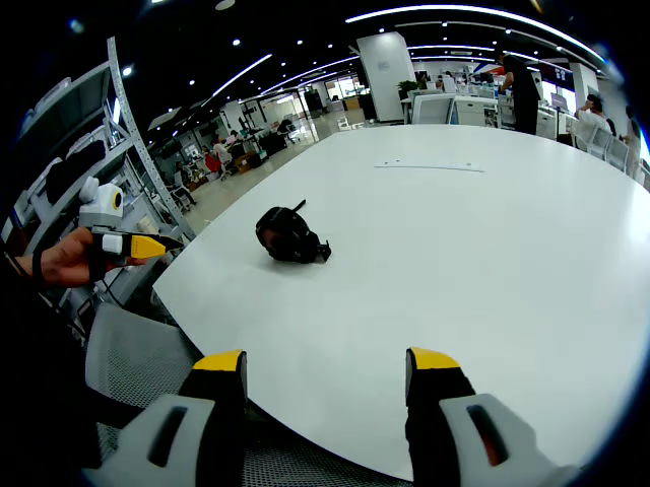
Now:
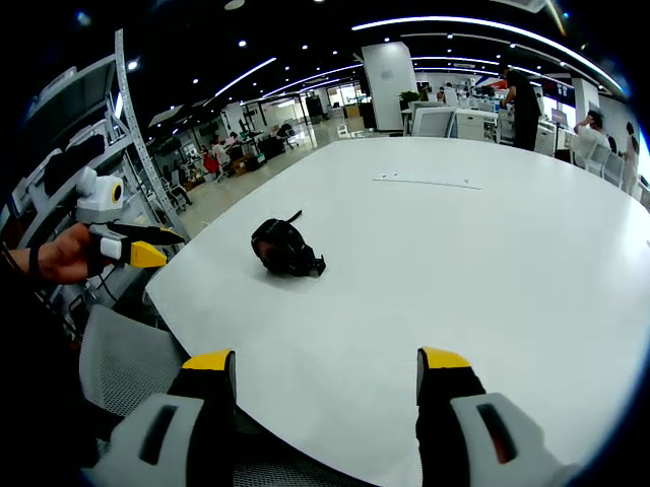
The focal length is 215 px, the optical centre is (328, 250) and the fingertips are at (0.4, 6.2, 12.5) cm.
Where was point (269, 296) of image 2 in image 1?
[275, 287]
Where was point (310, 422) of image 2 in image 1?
[317, 413]
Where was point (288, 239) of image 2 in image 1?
[293, 227]
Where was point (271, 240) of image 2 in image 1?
[276, 228]
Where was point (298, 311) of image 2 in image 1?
[303, 302]
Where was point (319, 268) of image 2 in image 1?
[325, 254]
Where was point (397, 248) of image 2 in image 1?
[401, 232]
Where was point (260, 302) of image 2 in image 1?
[267, 294]
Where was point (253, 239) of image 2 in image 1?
[257, 228]
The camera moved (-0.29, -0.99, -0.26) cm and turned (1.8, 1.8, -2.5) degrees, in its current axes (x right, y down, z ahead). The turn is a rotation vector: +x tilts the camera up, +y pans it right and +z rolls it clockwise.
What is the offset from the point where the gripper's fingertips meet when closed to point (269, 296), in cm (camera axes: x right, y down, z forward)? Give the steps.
In image 1: (275, 287)
Lens distortion: small
Without the rotation = (275, 287) rotated by (-1.8, -1.8, 2.5) degrees = (266, 292)
Parallax in y = 292 - 296 = -4 px, too small to triangulate
Depth by eye ≈ 31.5 cm
Right of the camera ≈ -9.0 cm
Down from the camera ≈ 7.1 cm
From the fingertips = (right, down, depth) - fingertips = (-9.0, 7.1, 31.5) - (0.4, 6.2, 12.5) = (-9.4, 0.9, 19.0) cm
Is that point where the fingertips would close? no
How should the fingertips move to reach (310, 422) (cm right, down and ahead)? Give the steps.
In image 1: (317, 413)
Lens distortion: too large to triangulate
Depth by eye ≈ 16.2 cm
Right of the camera ≈ -1.8 cm
Down from the camera ≈ 17.1 cm
From the fingertips = (right, down, depth) - fingertips = (-1.8, 17.1, 16.2) - (0.4, 6.2, 12.5) = (-2.2, 10.9, 3.7) cm
Is that point where the fingertips would close? no
